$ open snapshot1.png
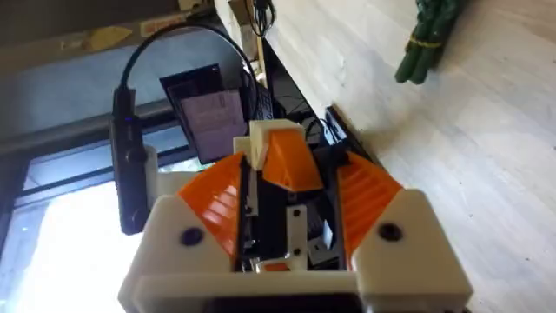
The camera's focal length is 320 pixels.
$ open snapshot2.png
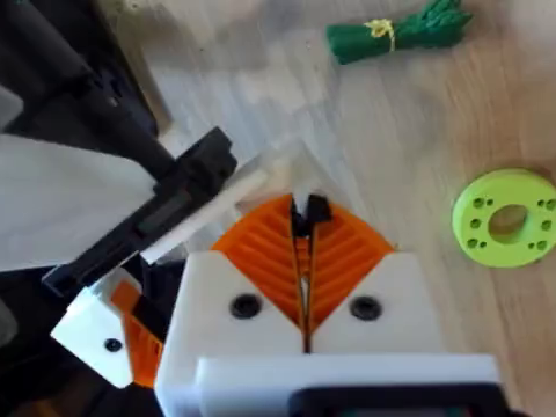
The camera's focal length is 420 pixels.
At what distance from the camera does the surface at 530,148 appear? 34.4 cm.
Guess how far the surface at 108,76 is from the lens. 35.5 cm.
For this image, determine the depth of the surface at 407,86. 33.8 cm.
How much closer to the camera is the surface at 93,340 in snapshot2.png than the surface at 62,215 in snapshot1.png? 272.1 cm.
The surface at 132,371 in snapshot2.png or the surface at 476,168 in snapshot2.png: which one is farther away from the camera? The surface at 476,168 in snapshot2.png.
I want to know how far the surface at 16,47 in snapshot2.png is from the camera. 18.0 cm.
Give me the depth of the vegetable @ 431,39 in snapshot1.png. 25.8 cm.
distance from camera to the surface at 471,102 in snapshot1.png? 25.9 cm.
